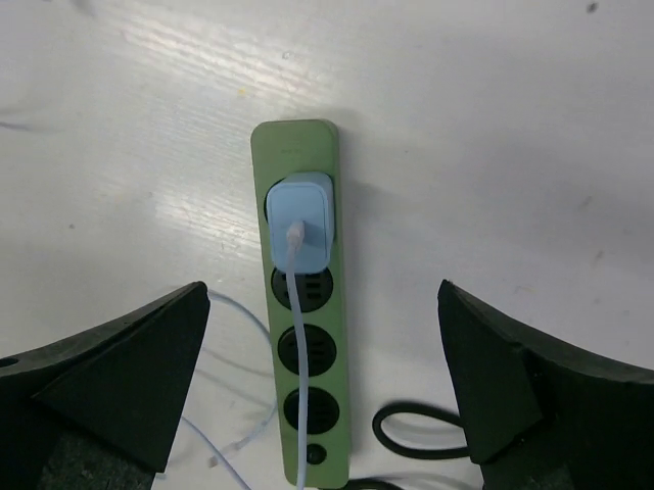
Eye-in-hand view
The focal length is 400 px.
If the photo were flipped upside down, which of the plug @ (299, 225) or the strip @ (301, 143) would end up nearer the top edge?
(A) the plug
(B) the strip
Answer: (A)
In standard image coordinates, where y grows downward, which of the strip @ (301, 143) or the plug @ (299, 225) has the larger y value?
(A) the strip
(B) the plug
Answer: (B)
